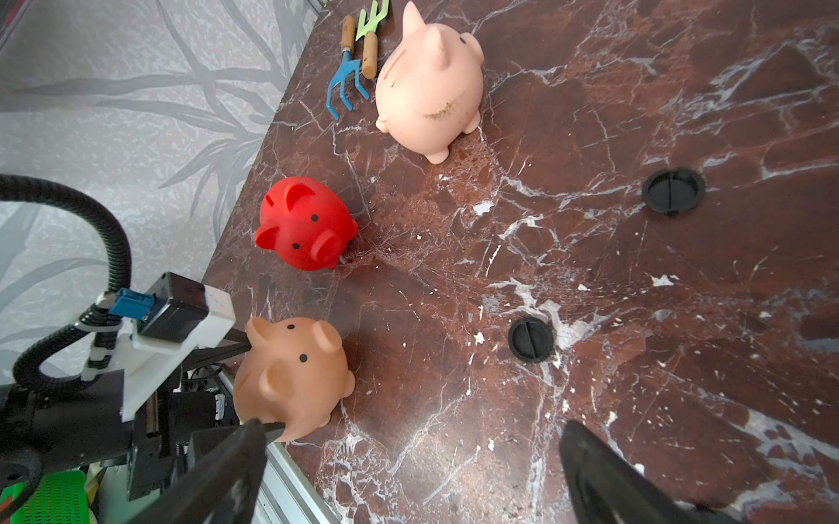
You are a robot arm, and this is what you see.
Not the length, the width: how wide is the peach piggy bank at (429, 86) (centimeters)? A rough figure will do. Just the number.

10

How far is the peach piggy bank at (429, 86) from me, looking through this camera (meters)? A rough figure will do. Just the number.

0.28

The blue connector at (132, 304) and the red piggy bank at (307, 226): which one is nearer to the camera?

blue connector

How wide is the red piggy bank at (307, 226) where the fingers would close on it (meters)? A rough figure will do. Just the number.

0.11

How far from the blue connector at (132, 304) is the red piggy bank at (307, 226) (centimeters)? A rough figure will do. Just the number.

17

